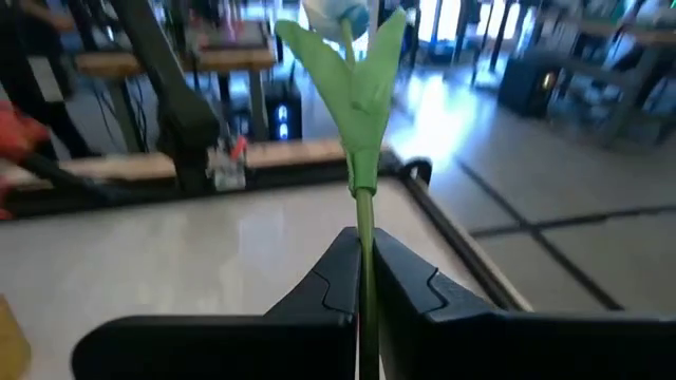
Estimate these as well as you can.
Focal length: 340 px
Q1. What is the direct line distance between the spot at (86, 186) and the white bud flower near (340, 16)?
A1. about 0.54m

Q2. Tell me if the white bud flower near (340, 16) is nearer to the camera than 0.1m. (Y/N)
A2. N

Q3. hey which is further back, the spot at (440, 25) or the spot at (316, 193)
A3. the spot at (440, 25)

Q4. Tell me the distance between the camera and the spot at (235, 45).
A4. about 1.50m

